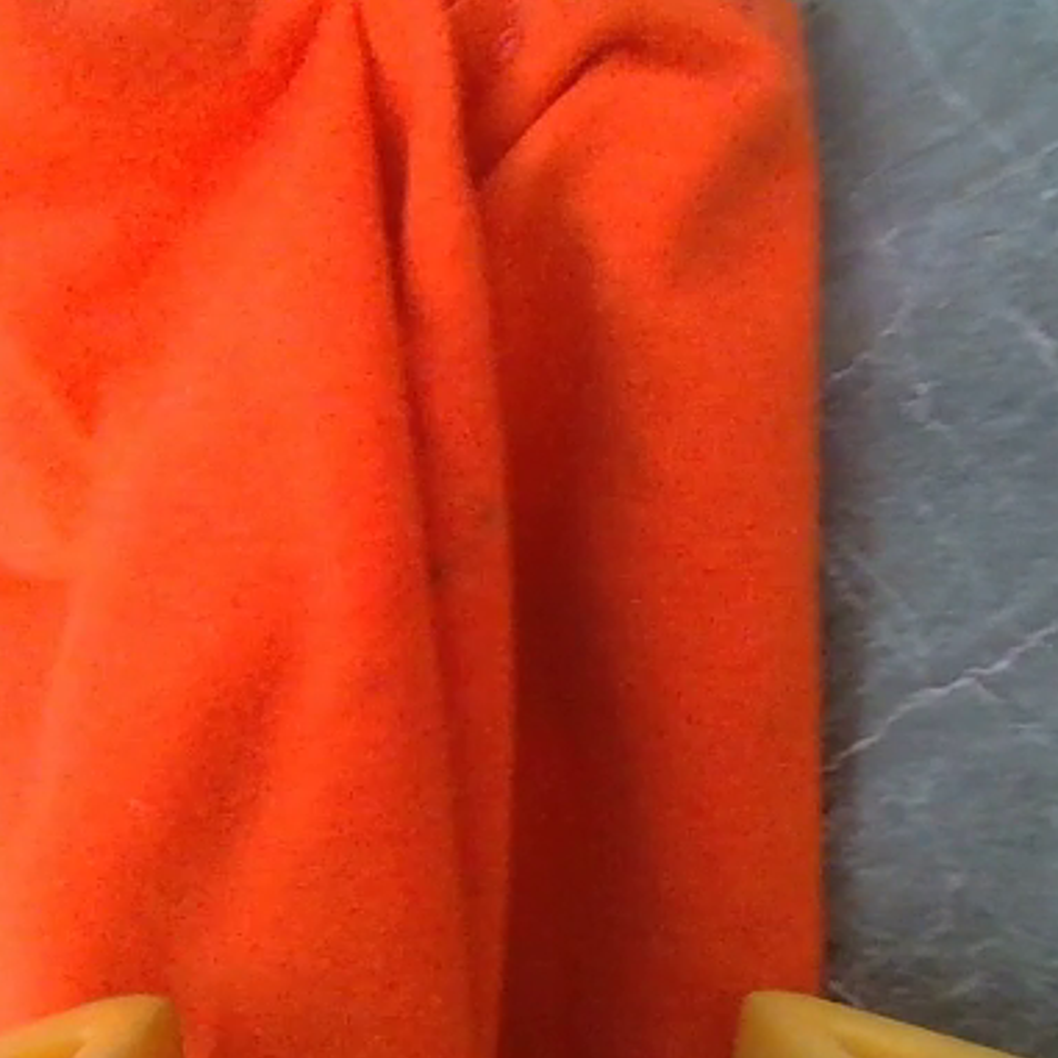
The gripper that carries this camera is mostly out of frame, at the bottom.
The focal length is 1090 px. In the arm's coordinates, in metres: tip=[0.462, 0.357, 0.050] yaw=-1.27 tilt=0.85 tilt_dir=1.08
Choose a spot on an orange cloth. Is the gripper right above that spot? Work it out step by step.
Orange cloth: pixel (223, 479)
Spot straight below the gripper: (461, 1045)
Error right in the picture ≈ -0.023 m
Error up in the picture ≈ 0.052 m
Picture right, in the arm's axes = (cos(yaw), sin(yaw)) = (cos(-1.27), sin(-1.27)) = (0.296, -0.955)
Picture up, in the arm's axes = (-sin(yaw), cos(yaw)) = (0.955, 0.296)
Move = error right × picture right + error up × picture up = -0.023 × (0.296, -0.955) + 0.052 × (0.955, 0.296) = (0.043, 0.037) m
Target = tip + move = (0.462, 0.357) + (0.043, 0.037) = (0.505, 0.394) m
Distance to move = √(0.043² + 0.037²) = 0.057 m
Lined up (within 0.02 m)? 0.057 ≥ 0.02, so no
